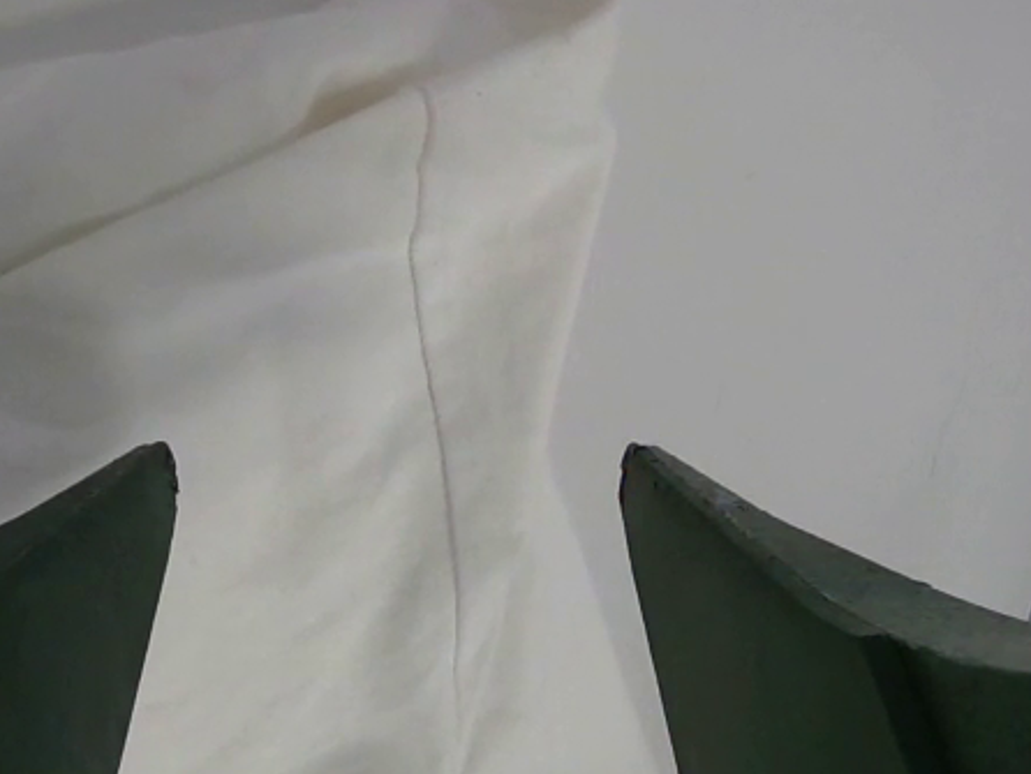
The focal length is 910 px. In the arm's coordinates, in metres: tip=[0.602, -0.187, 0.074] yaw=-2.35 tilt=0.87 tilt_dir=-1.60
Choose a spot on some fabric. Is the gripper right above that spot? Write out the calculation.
Fabric: pixel (278, 250)
Spot straight below the gripper: (252, 389)
Error right in the picture ≈ 0.007 m
Error up in the picture ≈ 0.027 m
Picture right, in the arm's axes = (cos(yaw), sin(yaw)) = (cos(-2.35), sin(-2.35)) = (-0.703, -0.711)
Picture up, in the arm's axes = (-sin(yaw), cos(yaw)) = (0.711, -0.703)
Move = error right * picture right + error up * picture up = 0.007 * (-0.703, -0.711) + 0.027 * (0.711, -0.703) = (0.014, -0.024) m
New position = tip + move = (0.602, -0.187) + (0.014, -0.024) = (0.616, -0.211) m
Length of the move = sqrt(0.014^2 + (-0.024)^2) = 0.028 m
Lined up (within 0.02 m)? 0.028 >= 0.02, so no
